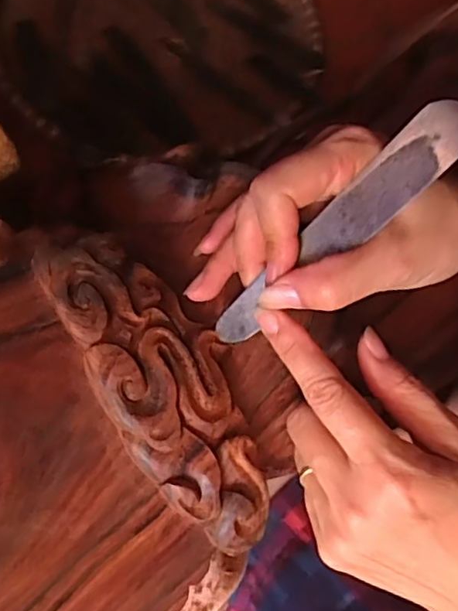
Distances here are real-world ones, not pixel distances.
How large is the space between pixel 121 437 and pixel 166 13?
21.49 inches

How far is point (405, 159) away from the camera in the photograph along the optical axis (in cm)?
24.4

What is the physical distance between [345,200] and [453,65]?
0.238m

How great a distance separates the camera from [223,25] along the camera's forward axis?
0.650 m

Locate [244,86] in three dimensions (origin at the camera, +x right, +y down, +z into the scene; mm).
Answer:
(14, -226, 623)

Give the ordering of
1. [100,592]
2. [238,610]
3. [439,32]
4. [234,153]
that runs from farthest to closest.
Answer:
1. [234,153]
2. [439,32]
3. [238,610]
4. [100,592]

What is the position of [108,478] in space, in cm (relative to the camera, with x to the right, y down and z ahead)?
(-5.1, 7.3, 24.6)

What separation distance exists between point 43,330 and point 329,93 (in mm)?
466

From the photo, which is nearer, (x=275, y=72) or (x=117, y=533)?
(x=117, y=533)

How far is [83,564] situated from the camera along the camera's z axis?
235 millimetres

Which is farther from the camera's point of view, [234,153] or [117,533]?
[234,153]

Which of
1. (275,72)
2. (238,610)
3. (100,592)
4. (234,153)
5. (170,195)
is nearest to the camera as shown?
(100,592)

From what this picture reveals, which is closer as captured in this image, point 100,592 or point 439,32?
point 100,592

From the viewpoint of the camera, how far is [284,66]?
63.4cm

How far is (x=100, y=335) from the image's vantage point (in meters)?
0.248

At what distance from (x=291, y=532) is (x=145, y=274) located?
193 mm

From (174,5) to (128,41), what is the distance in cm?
7.2

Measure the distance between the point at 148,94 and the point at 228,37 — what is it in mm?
118

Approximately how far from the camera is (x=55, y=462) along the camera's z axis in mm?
238

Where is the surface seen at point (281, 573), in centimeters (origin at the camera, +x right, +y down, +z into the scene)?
(2.9, 15.6, 35.0)

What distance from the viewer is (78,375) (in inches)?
9.84

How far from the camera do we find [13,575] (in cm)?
22.3

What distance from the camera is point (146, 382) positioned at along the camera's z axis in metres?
0.249
